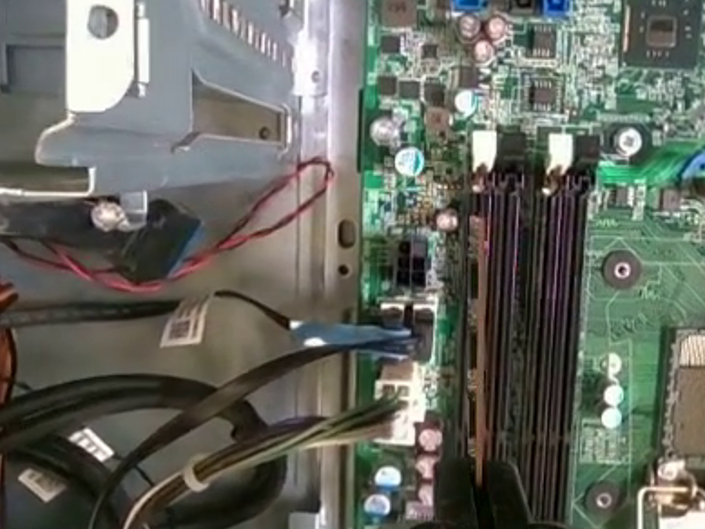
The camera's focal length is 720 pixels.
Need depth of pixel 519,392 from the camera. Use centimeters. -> 21 cm
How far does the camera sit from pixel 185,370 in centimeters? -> 24 cm
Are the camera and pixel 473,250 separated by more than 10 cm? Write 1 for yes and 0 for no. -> 1
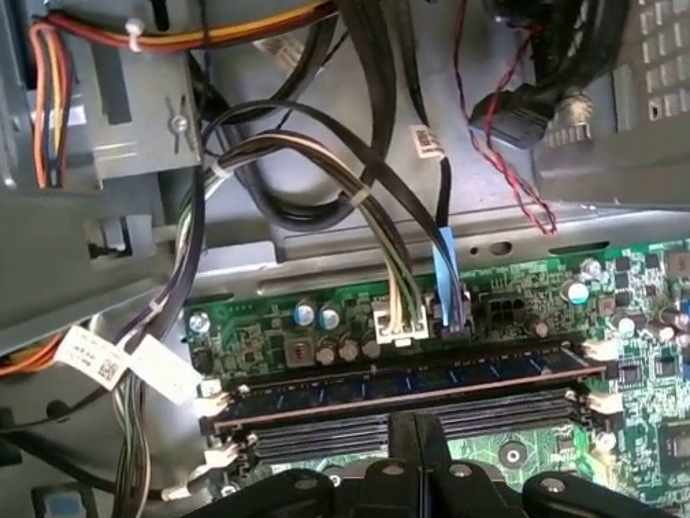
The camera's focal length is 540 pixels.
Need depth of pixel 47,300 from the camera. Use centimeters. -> 13 cm
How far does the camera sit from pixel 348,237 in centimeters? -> 22 cm
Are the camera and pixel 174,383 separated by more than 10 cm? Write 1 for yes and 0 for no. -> 1
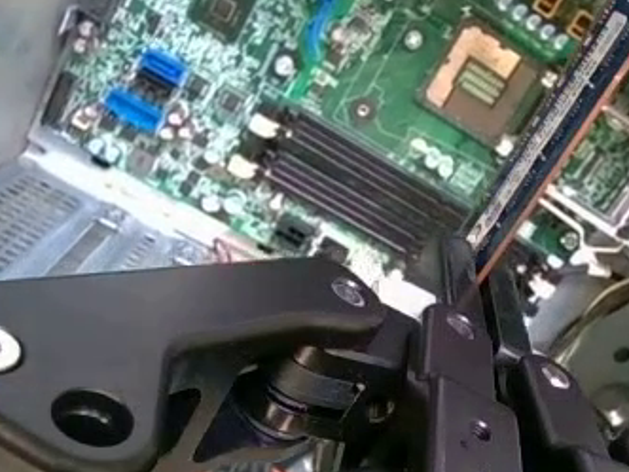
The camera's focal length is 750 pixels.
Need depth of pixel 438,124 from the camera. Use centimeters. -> 34 cm
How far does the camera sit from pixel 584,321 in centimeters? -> 37 cm
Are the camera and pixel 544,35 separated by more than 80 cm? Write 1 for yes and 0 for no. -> 0
